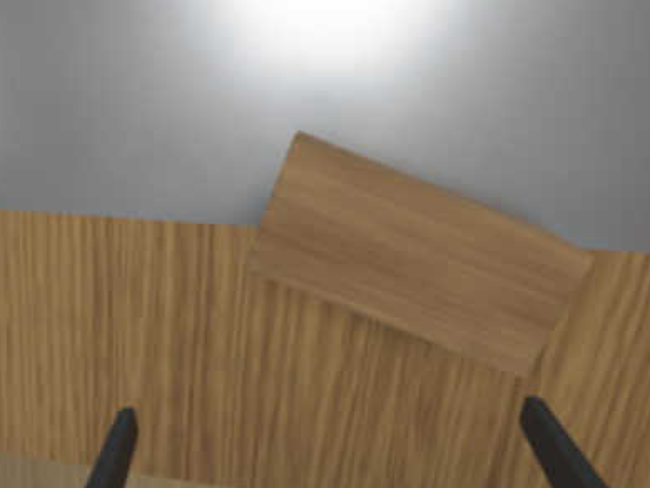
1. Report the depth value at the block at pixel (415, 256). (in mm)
147 millimeters.
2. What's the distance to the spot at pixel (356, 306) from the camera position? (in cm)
15.1 centimeters.
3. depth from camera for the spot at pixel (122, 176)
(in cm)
17.1 centimeters.
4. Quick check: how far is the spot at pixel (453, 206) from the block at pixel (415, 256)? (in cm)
1.8 centimeters.
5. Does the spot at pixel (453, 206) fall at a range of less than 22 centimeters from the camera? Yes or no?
Yes.
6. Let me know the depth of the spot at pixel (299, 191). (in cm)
14.1 centimeters.
